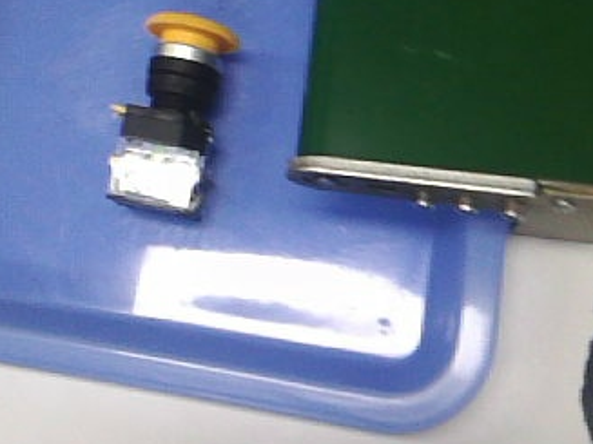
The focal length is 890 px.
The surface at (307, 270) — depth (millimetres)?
354 mm
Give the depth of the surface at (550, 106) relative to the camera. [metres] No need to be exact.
0.29 m
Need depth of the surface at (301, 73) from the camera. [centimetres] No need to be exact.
37 cm
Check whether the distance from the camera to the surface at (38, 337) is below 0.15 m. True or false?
false
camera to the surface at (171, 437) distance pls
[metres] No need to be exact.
0.35 m
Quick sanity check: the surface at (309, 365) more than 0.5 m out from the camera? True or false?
false
